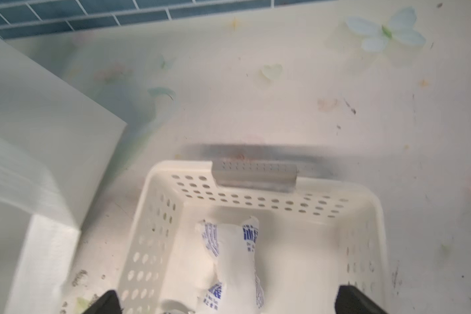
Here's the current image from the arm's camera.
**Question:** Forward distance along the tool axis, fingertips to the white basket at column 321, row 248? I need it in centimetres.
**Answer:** 13.0

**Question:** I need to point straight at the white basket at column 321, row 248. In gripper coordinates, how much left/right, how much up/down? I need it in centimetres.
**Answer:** 11.0 right; 10.2 down

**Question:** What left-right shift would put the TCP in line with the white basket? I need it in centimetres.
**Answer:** 11.0 right

